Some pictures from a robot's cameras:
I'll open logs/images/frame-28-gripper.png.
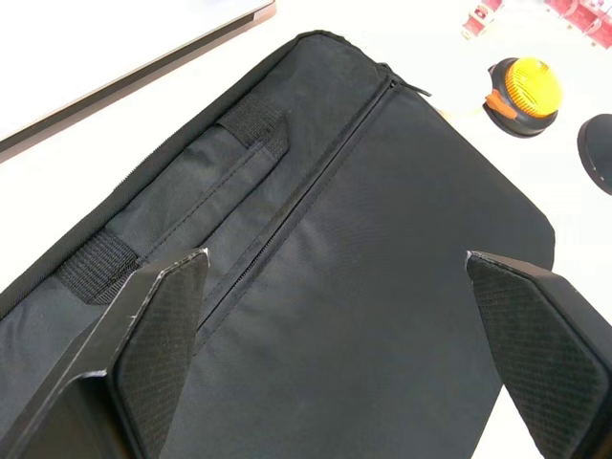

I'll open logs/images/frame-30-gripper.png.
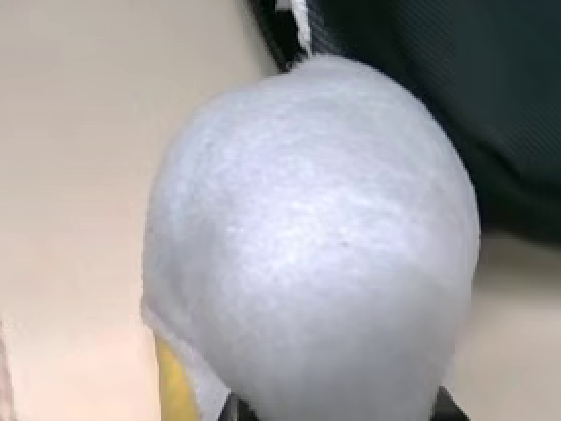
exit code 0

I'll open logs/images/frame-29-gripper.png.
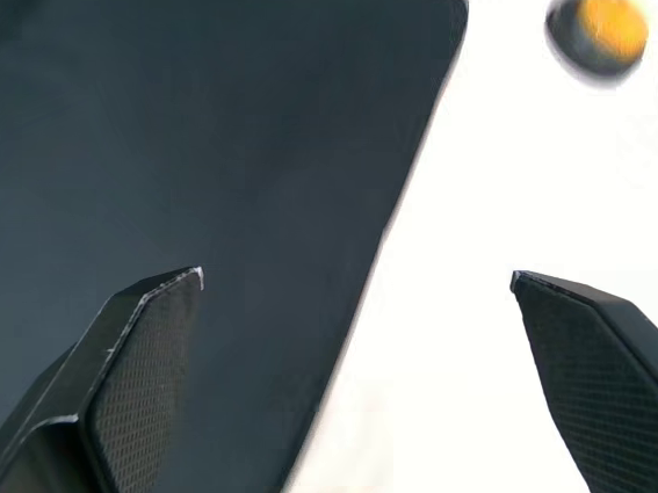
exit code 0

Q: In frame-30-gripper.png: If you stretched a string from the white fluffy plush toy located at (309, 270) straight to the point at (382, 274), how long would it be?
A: 0.6 centimetres
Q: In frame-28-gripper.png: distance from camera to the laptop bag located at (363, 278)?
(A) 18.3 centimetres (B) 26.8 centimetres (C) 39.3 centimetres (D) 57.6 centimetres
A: B
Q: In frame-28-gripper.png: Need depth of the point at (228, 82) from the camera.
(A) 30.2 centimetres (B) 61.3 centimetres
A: A
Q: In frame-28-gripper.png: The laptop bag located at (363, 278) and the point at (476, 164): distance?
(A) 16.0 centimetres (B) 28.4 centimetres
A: A
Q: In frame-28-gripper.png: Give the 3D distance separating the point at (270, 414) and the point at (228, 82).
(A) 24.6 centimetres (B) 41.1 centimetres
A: A
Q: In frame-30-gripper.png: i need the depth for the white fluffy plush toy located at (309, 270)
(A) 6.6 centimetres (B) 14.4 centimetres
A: A
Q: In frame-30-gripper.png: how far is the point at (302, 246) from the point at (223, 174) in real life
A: 1.4 centimetres
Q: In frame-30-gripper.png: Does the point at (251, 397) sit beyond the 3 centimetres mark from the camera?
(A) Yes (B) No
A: A
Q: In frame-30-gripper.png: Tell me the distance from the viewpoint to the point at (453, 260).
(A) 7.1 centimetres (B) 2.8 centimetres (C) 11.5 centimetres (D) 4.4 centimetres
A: A
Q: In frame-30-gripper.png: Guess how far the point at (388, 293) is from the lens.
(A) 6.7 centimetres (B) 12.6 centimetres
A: A
